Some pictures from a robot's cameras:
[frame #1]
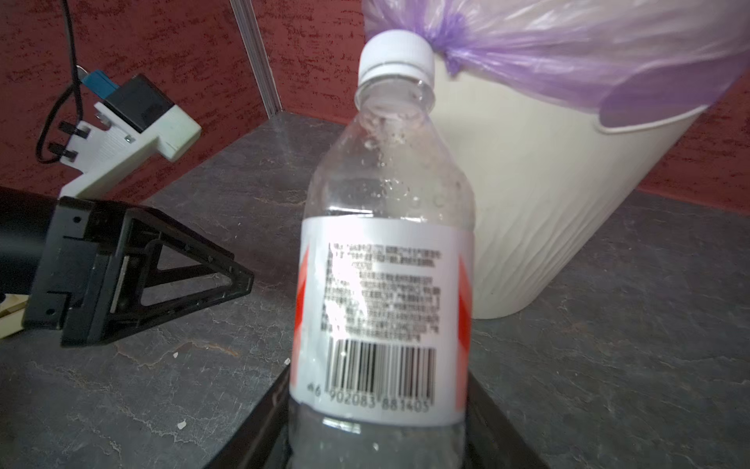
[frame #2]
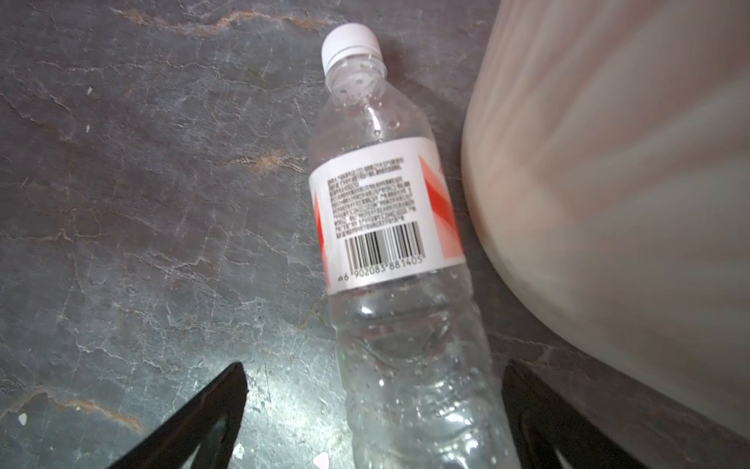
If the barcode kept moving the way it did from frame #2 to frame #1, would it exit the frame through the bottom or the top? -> the bottom
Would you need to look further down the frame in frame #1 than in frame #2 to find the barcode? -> yes
